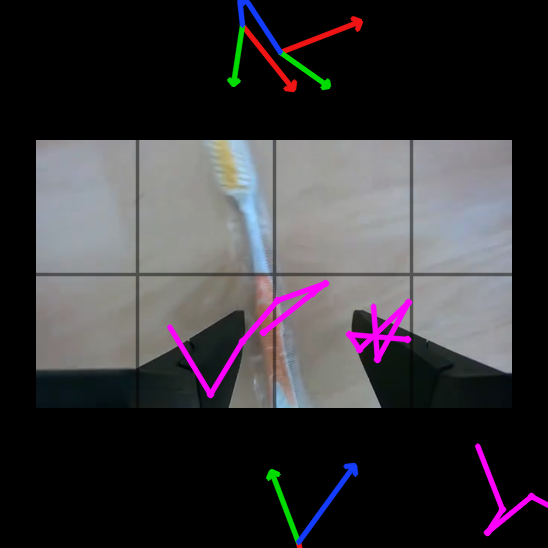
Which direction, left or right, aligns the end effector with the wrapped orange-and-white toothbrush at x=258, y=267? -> Left.
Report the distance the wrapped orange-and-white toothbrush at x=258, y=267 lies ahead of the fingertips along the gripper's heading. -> 1.0 cm.
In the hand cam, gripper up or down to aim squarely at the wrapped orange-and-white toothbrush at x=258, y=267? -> Up.
